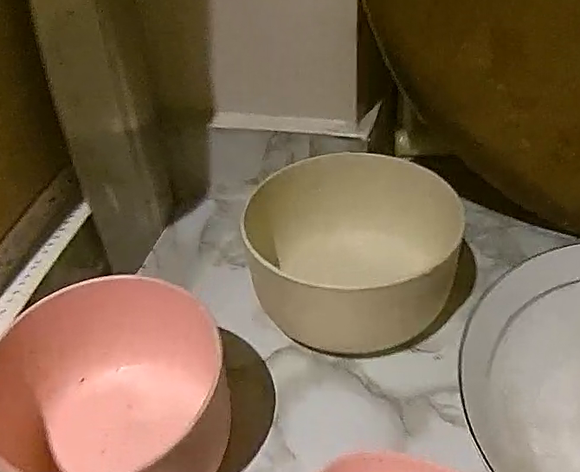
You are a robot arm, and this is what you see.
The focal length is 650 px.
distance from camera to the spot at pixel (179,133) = 41.8 cm
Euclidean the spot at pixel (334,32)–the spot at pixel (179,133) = 12.2 cm
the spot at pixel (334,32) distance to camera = 36.1 cm
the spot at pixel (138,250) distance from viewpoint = 38.7 cm
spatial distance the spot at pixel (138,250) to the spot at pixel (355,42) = 17.5 cm
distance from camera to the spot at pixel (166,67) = 40.0 cm
